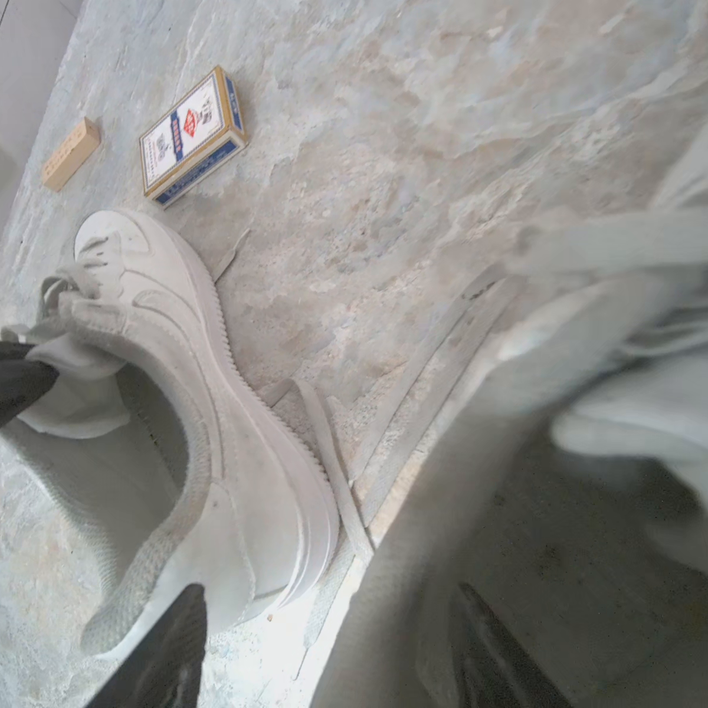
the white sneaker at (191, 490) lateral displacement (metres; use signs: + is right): -0.053
